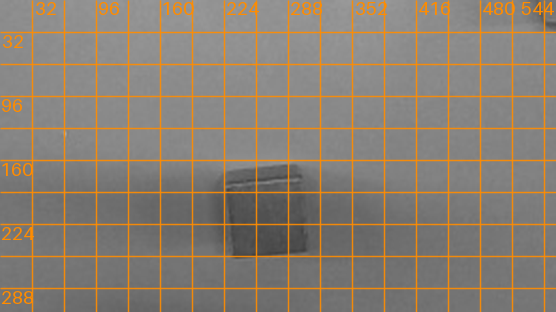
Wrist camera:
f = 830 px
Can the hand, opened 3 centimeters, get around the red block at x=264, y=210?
No
